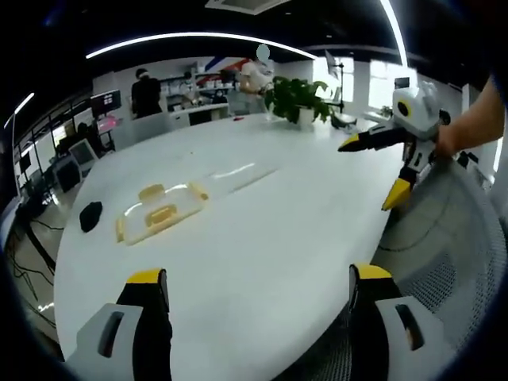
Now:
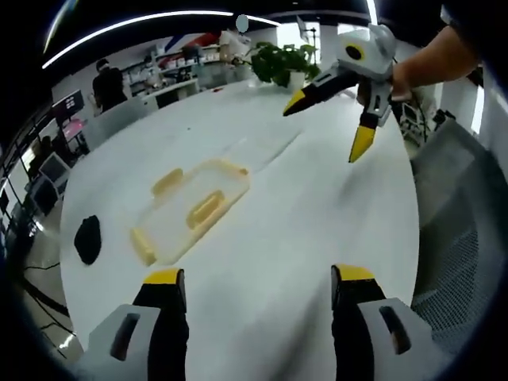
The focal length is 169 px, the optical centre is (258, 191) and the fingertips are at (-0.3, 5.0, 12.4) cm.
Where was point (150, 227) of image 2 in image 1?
[127, 218]
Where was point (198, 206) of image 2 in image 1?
[155, 212]
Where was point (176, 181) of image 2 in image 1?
[156, 192]
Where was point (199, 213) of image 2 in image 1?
[155, 216]
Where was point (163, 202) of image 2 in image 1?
[142, 204]
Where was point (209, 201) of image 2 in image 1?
[163, 210]
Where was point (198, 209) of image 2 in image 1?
[155, 214]
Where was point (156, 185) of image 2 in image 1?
[141, 192]
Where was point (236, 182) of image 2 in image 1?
[194, 202]
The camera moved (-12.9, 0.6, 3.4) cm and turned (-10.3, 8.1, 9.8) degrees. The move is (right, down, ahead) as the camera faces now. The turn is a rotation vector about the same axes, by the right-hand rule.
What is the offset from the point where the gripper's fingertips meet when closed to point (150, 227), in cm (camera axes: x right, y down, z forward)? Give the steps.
In image 1: (127, 218)
Lens distortion: too large to triangulate
Depth ≈ 20.3 cm
Right of the camera ≈ -15.5 cm
Down from the camera ≈ 5.2 cm
Offset = (right, down, depth) − fingertips = (-15.5, 5.2, 20.3) − (-0.3, 5.0, 12.4) = (-15.2, 0.2, 7.9) cm
Is that point where the fingertips would close? no
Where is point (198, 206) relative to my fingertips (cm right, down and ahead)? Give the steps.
In image 1: (155, 212)
Lens distortion: too large to triangulate
Depth ≈ 18.2 cm
Right of the camera ≈ -6.7 cm
Down from the camera ≈ 1.7 cm
Offset = (right, down, depth) − fingertips = (-6.7, 1.7, 18.2) − (-0.3, 5.0, 12.4) = (-6.4, -3.3, 5.8) cm
Is that point where the fingertips would close? no
